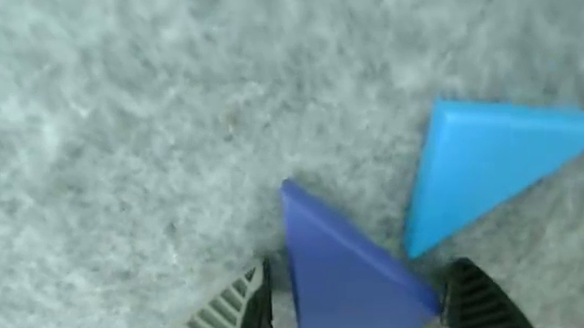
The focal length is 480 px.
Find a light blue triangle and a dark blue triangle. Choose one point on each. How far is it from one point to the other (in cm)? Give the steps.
Light blue triangle: at (494, 159), depth ≈ 10.6 cm
Dark blue triangle: at (343, 295), depth ≈ 12.3 cm
Gap in the image plane ≈ 4.6 cm
Depth gap = 12.3 − 10.6 = 1.7 cm
Total distance = √(gap in the image plane² + depth gap²) = √(4.6² + 1.7²) = 4.9 cm
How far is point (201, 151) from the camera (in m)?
0.111
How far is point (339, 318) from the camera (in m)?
0.128
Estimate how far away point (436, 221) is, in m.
0.114
